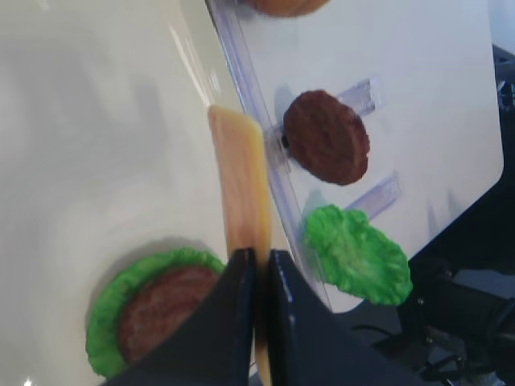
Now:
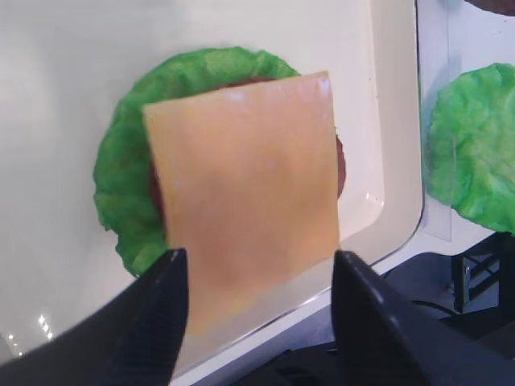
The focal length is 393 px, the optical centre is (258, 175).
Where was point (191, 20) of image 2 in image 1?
[130, 234]
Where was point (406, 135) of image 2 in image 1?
hidden
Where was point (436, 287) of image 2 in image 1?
hidden
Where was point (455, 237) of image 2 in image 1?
[346, 300]
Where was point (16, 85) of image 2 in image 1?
[33, 305]
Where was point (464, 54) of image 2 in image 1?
[322, 185]
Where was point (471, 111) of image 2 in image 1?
[327, 229]
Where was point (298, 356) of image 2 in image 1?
out of view
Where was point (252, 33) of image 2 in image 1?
[169, 227]
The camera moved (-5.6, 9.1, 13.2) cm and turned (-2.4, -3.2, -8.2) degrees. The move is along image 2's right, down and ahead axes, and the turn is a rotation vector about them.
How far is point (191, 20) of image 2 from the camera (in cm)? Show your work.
In image 1: (130, 234)
Lens distortion: small
Corrected for the turn = (130, 234) rotated by (2.4, 3.2, 8.2) degrees = (149, 200)
Shift in y = 200 - 20 = 180 px
Pixels from centre = 200 - 175 = 25 px
Depth = (focal length * move down - pixels from centre * move ahead) / shift = (393 * 9.1 - 25 * 13.2) / 180 = (3576.3 - 330) / 180 = 3246.3 / 180 = 18.0 cm
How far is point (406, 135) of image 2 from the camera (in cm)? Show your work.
In image 1: hidden, so can't triangulate
Estimated depth: about 25.0 cm
